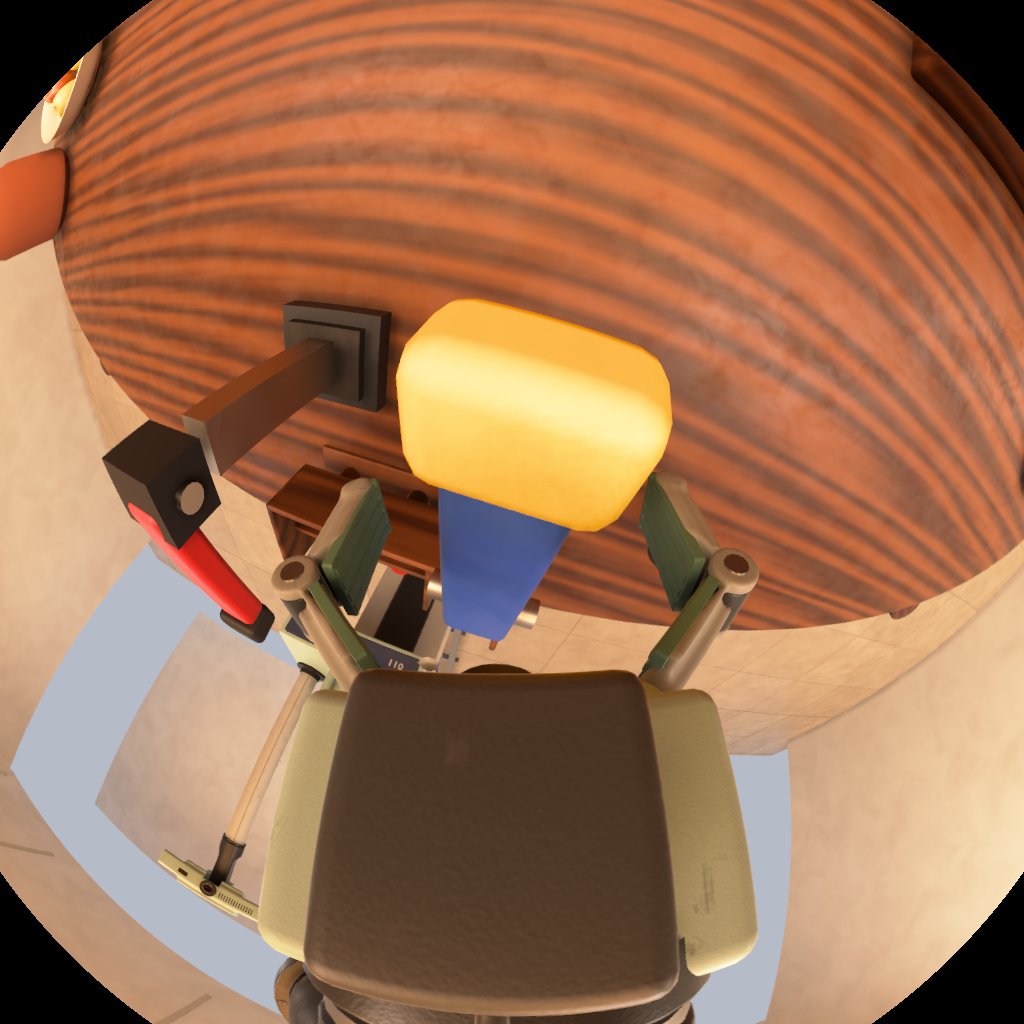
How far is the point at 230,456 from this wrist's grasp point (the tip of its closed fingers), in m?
0.248

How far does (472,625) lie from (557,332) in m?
0.182

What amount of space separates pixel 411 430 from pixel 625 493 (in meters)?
0.049

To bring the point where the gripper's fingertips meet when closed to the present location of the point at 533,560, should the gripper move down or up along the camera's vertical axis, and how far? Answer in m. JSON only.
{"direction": "down", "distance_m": 0.021}

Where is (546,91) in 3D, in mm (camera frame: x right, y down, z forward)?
(28, -341, 167)

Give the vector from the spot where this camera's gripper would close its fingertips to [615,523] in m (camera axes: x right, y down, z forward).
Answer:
(0.125, 0.018, 0.310)

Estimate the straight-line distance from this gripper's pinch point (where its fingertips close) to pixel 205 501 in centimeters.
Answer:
22.3

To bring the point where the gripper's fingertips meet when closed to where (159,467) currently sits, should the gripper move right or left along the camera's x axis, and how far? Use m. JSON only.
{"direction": "left", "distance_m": 0.213}

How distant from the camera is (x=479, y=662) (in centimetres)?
254.3

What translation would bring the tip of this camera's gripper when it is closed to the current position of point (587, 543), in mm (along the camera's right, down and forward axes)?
(96, 45, 341)

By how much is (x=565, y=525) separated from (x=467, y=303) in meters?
0.058

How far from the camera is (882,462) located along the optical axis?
293 mm

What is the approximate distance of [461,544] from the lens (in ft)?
0.433

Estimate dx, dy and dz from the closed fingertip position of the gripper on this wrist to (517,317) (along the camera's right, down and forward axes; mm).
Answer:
(1, -37, -62)

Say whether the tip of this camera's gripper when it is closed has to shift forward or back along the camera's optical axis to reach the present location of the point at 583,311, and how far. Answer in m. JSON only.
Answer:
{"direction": "forward", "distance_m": 0.162}

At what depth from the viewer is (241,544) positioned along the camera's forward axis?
2.335m

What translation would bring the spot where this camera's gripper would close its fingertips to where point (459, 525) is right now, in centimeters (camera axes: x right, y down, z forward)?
(-1.7, 0.9, -1.5)

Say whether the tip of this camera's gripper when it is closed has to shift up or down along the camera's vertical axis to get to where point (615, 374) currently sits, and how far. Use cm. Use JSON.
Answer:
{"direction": "up", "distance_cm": 2.2}

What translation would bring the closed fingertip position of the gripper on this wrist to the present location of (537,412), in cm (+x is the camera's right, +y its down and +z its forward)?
(0.4, -1.4, -6.9)

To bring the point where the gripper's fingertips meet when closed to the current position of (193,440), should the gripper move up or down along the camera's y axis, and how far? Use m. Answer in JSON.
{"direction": "up", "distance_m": 0.041}
